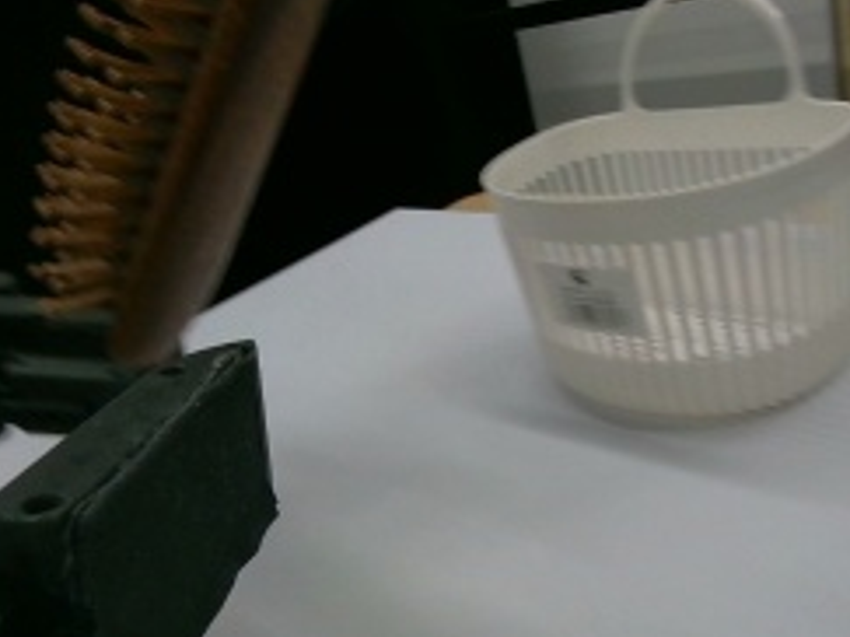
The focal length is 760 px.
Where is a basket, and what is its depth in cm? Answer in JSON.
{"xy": [676, 211], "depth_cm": 26.1}
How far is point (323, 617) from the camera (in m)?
0.263
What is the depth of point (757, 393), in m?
0.296
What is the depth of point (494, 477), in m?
0.310
